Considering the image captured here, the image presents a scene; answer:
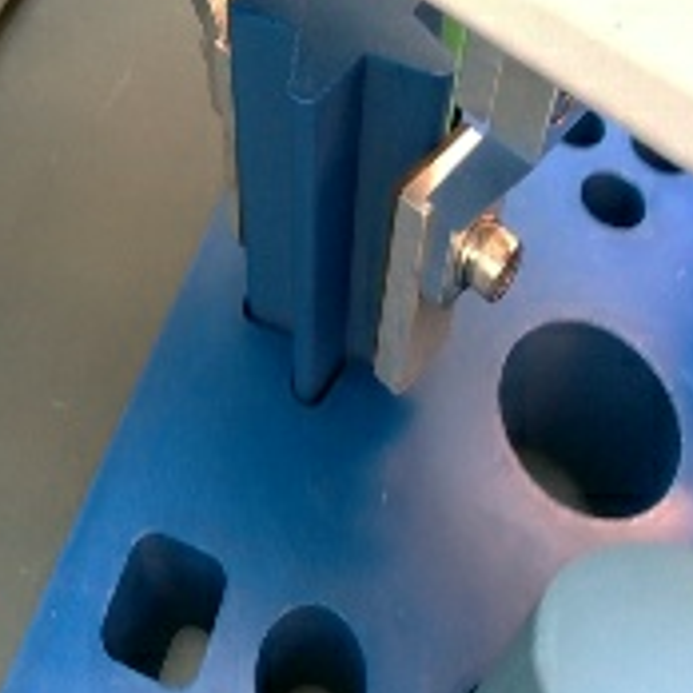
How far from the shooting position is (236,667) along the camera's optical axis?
0.404ft

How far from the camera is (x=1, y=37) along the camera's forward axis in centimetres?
29.5

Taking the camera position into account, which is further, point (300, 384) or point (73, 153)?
point (73, 153)

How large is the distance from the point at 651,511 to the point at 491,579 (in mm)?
39

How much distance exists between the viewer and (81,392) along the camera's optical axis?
208 millimetres

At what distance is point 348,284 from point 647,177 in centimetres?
10.5

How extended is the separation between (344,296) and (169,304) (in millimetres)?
103

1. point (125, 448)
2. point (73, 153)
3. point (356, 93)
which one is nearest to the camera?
point (356, 93)

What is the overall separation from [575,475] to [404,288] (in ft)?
0.328

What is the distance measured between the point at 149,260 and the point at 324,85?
0.469 feet

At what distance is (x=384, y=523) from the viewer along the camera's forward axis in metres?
0.140

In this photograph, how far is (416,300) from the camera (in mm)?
128

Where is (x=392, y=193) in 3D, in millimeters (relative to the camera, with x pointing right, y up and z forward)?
(9, 23, 128)

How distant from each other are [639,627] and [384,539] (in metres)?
0.065

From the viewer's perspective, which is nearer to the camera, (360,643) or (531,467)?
(360,643)

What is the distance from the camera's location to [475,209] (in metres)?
0.119

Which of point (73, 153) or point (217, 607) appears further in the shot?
point (73, 153)

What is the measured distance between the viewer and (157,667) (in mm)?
162

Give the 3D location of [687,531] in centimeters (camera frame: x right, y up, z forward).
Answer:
(7.4, -3.1, 14.0)

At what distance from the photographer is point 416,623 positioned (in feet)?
0.428

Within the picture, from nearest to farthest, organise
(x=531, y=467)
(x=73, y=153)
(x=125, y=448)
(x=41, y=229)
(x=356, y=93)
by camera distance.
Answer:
(x=356, y=93) < (x=125, y=448) < (x=531, y=467) < (x=41, y=229) < (x=73, y=153)

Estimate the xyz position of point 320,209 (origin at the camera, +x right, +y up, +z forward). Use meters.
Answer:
(-0.005, 0.020, 0.125)

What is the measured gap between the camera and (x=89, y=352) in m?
0.216
